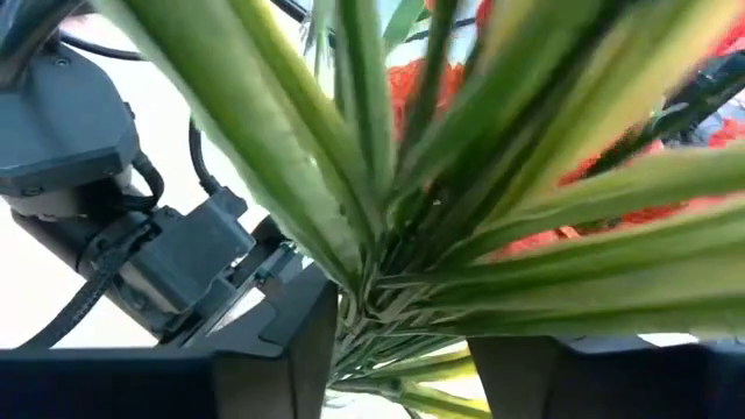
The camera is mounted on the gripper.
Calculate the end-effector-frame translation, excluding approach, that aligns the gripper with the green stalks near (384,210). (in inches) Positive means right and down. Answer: (-0.3, -1.1)
